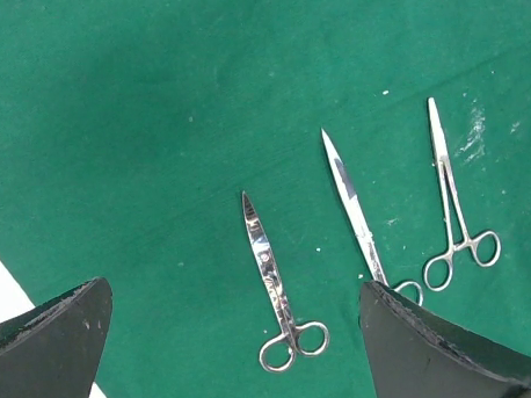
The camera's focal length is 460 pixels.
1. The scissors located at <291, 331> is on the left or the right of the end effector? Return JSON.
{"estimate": "right"}
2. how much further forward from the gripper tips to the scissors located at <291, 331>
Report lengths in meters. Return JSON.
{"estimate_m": 0.067}
